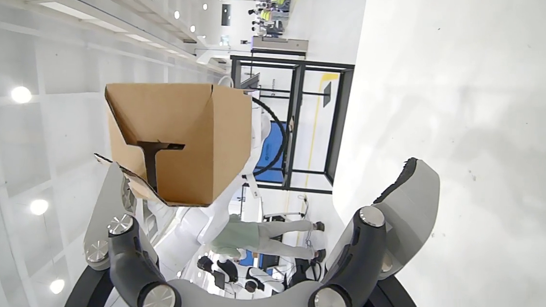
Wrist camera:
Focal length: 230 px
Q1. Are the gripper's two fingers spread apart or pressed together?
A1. The gripper's two fingers are spread apart.

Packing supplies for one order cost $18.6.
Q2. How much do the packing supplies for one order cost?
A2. The packing supplies for one order cost $18.6.

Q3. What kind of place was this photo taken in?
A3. It was taken indoors in a large, brightly lit workspace that looks like a lab or workshop.

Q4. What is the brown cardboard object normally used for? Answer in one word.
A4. Packaging

